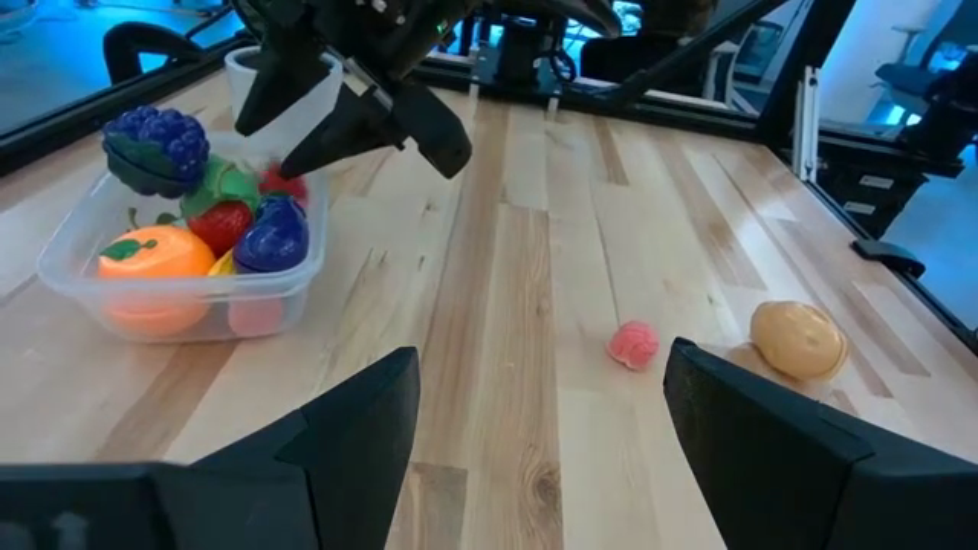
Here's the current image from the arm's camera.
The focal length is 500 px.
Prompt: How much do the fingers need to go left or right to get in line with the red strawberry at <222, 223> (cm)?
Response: Left by 15.9 cm.

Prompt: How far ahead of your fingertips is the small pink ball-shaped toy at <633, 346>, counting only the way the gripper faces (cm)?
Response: 16.8 cm.

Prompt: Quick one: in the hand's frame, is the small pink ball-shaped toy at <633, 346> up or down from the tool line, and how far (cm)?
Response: Down by 8.2 cm.

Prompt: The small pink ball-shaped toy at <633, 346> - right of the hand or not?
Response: Yes.

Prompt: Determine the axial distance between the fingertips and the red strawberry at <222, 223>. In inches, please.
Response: 6.6 in.

